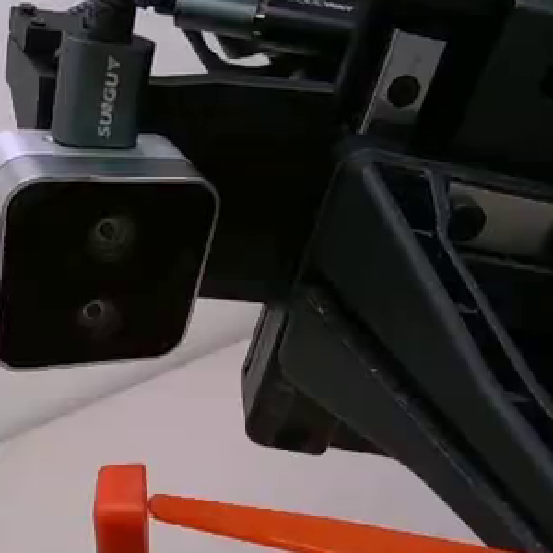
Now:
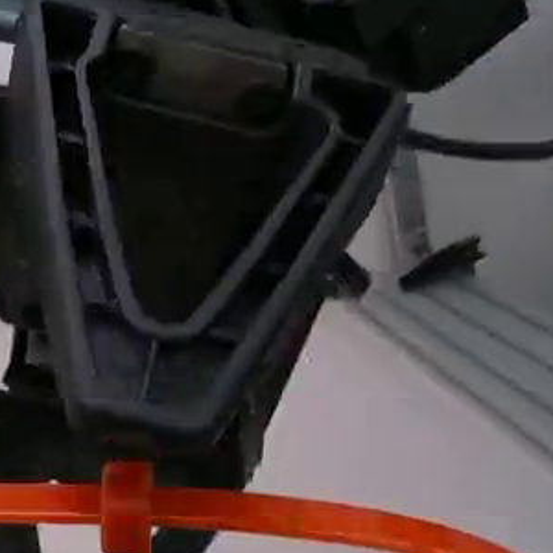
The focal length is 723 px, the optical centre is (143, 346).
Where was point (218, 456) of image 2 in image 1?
moved
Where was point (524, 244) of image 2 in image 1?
out of view
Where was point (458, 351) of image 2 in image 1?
out of view
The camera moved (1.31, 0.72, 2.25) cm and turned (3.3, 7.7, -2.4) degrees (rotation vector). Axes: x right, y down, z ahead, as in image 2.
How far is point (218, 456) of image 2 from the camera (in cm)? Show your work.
In image 1: it moved, so can't triangulate
Estimated depth ≈ 15.7 cm
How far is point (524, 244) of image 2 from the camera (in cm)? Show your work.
In image 1: out of view, so can't triangulate
Estimated depth ≈ 98.3 cm
